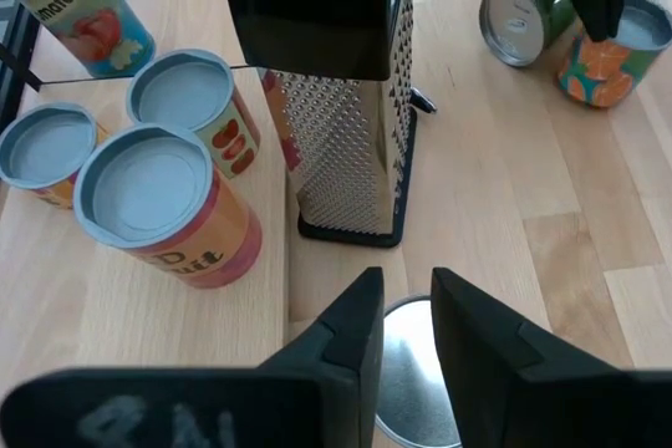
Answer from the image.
Robot, is the metal grater at pixel (350,138) under 1.8 inches from your finger tips? Answer yes or no.
No
Determine the lateral and vertical displacement of the end effector required to align it with the silver-top can at pixel (413,375) in the tool frame. No need to be exact.
0 inches to the right; 3 inches down
How far must the jaws travel forward to reach the level of the silver-top can at pixel (413,375)? No need to be exact.
2 inches
